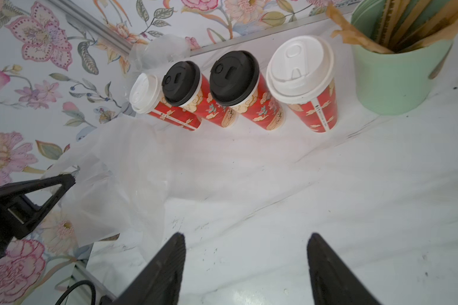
Input: How much should the hand move up or down, in its own frame, to line up with the white-lidded cup at x=299, y=77 in cm? Roughly is fine.
Output: up: 4 cm
Input: Relative to my fingertips, how far to the side is the white-lidded cup at x=299, y=77 in cm? Roughly is fine.
Output: right: 6 cm
Input: Along the gripper's forward direction, how far do the fingertips have left to the white-lidded cup at x=299, y=77 in cm? Roughly is fine.
Output: ~18 cm
